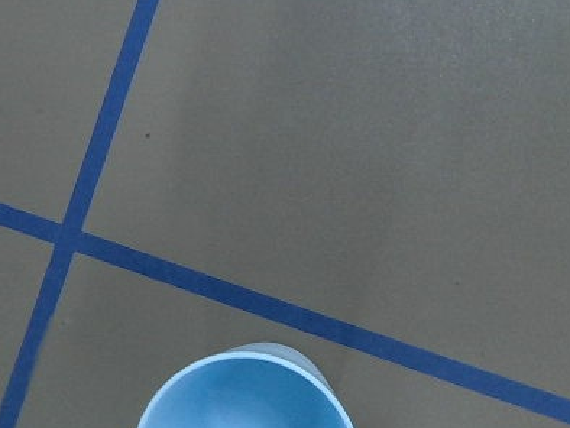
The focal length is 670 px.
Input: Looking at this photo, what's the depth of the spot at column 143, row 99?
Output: 305 mm.
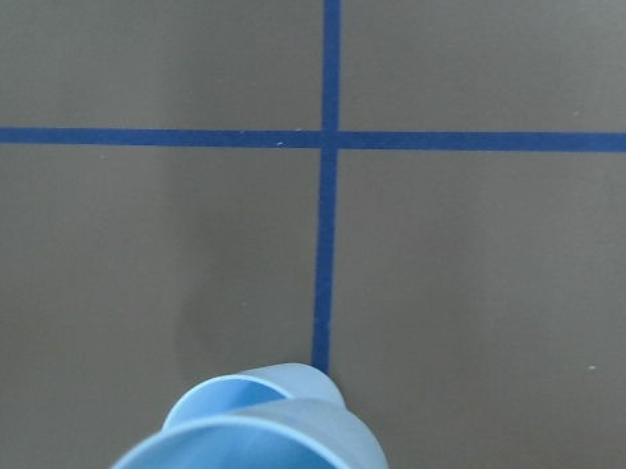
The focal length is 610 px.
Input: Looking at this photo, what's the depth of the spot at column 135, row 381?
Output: 354 mm.
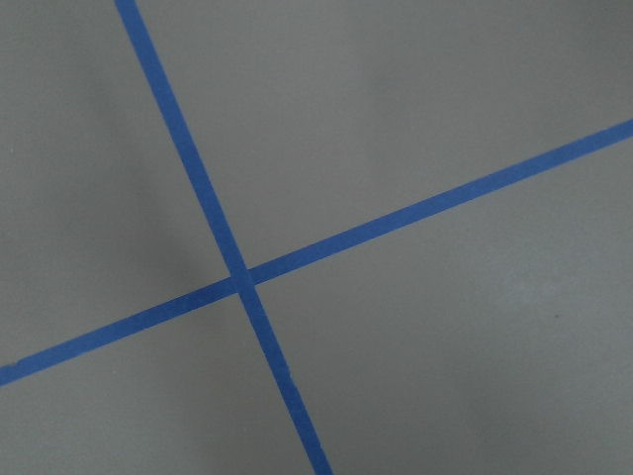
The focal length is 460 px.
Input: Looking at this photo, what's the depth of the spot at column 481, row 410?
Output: 286 mm.
